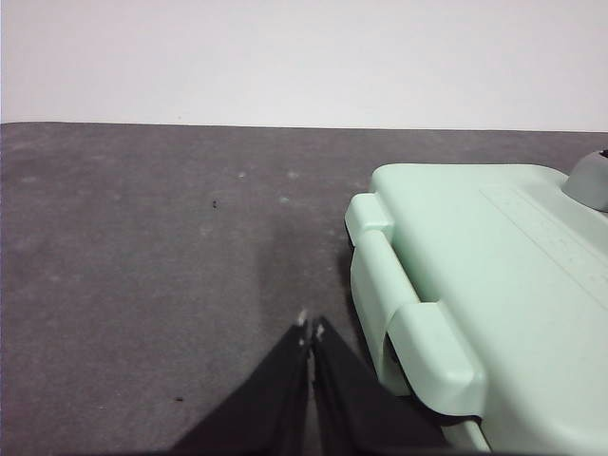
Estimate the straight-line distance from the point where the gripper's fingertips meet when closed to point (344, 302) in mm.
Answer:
213

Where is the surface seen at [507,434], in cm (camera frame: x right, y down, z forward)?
(7.5, 7.8, 16.5)

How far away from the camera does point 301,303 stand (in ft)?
1.082

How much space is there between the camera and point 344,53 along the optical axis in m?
0.664

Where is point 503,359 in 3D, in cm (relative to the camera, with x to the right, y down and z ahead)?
(7.7, 5.3, 17.4)

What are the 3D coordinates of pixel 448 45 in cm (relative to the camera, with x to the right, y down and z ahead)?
(21.6, -28.7, 67.9)

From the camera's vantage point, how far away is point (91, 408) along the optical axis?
24.2 cm

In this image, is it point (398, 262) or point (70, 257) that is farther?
point (70, 257)

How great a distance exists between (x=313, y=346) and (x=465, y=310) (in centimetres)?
7.4

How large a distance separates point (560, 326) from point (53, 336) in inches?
11.62

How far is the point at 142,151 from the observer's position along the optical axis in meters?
0.577

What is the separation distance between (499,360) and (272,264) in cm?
22.6

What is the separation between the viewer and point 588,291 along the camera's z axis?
8.43 inches

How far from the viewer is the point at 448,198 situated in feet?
0.984

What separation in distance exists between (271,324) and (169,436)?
0.327 ft

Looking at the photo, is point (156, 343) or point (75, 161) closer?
point (156, 343)

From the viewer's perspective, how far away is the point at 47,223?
0.405 m

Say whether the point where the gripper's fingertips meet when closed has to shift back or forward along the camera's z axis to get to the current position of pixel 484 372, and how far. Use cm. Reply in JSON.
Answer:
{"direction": "forward", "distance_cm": 5.1}

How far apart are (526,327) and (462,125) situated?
627 mm

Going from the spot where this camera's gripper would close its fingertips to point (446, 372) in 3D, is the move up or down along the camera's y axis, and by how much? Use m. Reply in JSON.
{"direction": "down", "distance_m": 0.029}

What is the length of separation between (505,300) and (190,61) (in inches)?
22.94

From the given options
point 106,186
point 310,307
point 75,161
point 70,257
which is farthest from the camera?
point 75,161

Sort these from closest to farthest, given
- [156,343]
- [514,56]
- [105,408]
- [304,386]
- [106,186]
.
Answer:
[304,386] → [105,408] → [156,343] → [106,186] → [514,56]

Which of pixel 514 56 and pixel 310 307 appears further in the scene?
pixel 514 56

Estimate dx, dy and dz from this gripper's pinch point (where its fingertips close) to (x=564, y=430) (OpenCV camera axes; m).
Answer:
(0.085, 0.039, 0.024)

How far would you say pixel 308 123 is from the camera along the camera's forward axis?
712 millimetres

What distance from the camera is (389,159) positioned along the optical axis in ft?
1.987
